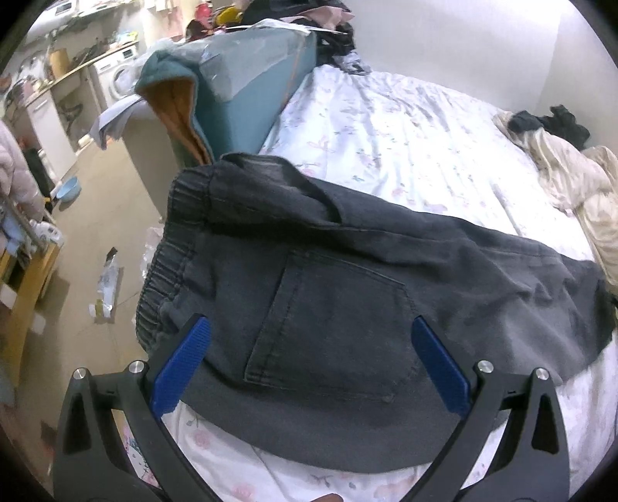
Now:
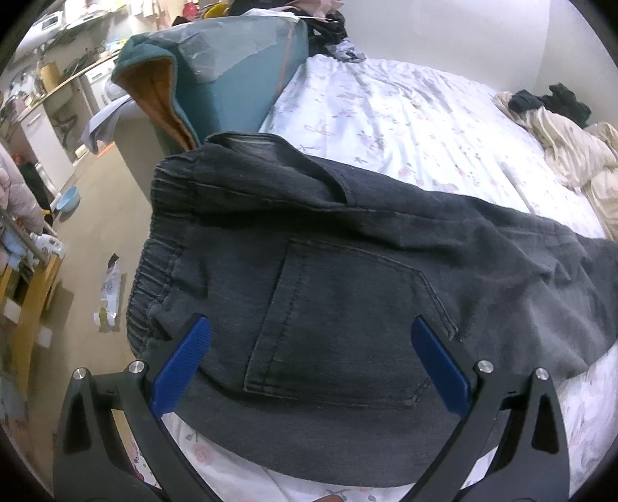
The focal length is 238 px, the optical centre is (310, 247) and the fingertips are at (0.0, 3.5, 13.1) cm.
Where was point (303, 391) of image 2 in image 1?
[294, 382]
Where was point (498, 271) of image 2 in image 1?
[477, 287]
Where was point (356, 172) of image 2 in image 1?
[351, 195]
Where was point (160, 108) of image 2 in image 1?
[178, 122]
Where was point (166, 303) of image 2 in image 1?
[176, 301]
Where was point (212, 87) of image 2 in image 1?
[228, 105]
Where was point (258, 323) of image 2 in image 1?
[259, 322]
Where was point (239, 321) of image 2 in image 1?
[242, 319]
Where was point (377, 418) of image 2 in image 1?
[357, 409]
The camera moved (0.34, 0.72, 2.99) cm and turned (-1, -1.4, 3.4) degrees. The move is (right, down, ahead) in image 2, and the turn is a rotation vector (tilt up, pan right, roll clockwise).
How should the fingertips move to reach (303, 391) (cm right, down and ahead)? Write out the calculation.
In image 1: (294, 382)
Lens distortion: large, but it mostly cancels out here
With the camera's turn undone = (294, 382) rotated by (1, 1.4, -3.4) degrees = (308, 377)
Disparity in y = 377 - 391 = -14 px
Pixels from centre = 377 - 247 = 130 px
Depth = (focal length * move down - pixels from centre * move ahead) / disparity = (238 * 0.72 - 130 * 2.99) / (-14) = (171.36 - 388.7) / (-14) = -217.34 / (-14) = 15.5 cm
Right of the camera ~ -0.5 cm
Down from the camera ~ 10.7 cm
Offset = (right, down, depth) - fingertips = (-0.5, 10.7, 15.5) - (0.0, 3.5, 13.1) = (-0.5, 7.2, 2.4) cm
Is that point where the fingertips would close? no
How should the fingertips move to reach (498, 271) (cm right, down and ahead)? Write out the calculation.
In image 1: (477, 287)
Lens distortion: too large to triangulate
Estimated depth ~ 20.9 cm
Right of the camera ~ 21.5 cm
Down from the camera ~ 2.7 cm
Offset = (right, down, depth) - fingertips = (21.5, 2.7, 20.9) - (0.0, 3.5, 13.1) = (21.5, -0.8, 7.8) cm
Is that point where the fingertips would close? no
